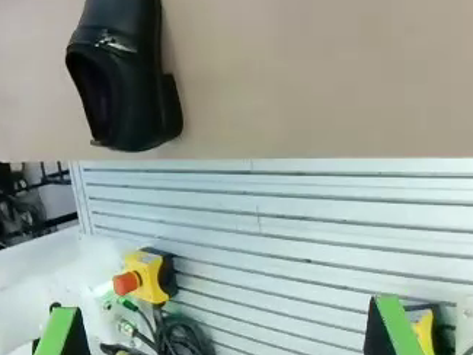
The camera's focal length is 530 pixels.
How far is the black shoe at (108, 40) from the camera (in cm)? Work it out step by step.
Actual size ≈ 10.4 cm
Edge pixels: (67, 49), (160, 31)
Apparent size = √((160 - 67)² + (49 - 31)²) = 95 px
Depth = focal length · actual size / apparent size = 530 · 10.4 / 95 = 58.0 cm
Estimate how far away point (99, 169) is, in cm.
102.3
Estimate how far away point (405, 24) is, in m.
0.383
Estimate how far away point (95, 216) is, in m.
1.070
